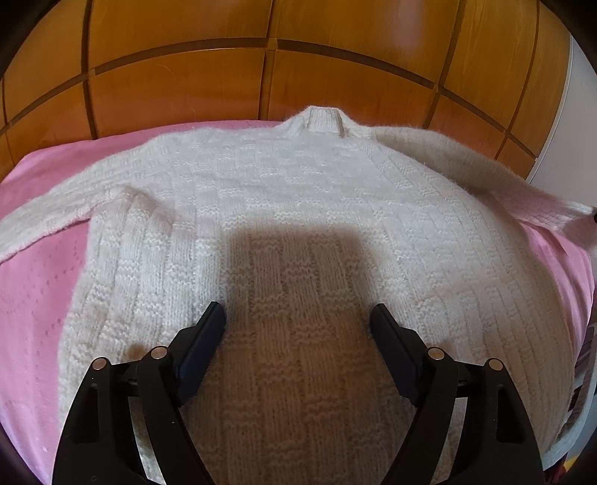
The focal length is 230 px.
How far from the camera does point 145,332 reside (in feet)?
0.297

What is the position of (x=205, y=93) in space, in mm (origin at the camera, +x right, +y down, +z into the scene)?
(-176, -285, 335)

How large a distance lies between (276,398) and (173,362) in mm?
46

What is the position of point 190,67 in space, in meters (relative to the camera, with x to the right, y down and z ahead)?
(-0.197, -0.322, 0.286)

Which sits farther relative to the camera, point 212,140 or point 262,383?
point 212,140

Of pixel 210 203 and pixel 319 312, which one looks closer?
pixel 319 312

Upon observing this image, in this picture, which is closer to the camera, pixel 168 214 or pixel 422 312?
pixel 422 312

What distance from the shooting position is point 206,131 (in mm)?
243

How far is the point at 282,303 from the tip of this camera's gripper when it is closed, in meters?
0.019

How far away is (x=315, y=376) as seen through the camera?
0.301 feet

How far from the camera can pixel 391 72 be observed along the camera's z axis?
1.138ft

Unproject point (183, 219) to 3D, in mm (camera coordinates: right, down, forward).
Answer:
(-78, -18, 140)

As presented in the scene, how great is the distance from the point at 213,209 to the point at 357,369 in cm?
13.3

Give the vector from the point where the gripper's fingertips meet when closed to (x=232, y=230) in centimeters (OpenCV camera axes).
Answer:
(-4.1, -4.4, 0.9)

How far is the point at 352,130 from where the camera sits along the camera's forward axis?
11.02 inches

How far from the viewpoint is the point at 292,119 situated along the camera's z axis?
0.901 ft

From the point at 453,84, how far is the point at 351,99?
0.282 meters

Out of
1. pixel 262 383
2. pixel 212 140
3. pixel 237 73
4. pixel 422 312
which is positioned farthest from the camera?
pixel 237 73

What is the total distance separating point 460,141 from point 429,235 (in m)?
0.567

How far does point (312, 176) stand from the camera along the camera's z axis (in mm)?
194

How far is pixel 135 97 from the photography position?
29.1cm

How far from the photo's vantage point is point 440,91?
375mm

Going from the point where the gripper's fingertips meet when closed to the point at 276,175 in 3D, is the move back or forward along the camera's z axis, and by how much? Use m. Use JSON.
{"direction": "forward", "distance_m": 0.060}

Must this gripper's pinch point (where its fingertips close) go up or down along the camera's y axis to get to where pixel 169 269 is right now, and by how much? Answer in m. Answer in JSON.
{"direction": "up", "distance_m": 0.022}

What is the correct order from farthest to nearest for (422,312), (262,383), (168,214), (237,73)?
(237,73) > (168,214) > (422,312) > (262,383)

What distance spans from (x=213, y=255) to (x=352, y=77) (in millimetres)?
436

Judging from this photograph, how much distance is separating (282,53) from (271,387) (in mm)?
463
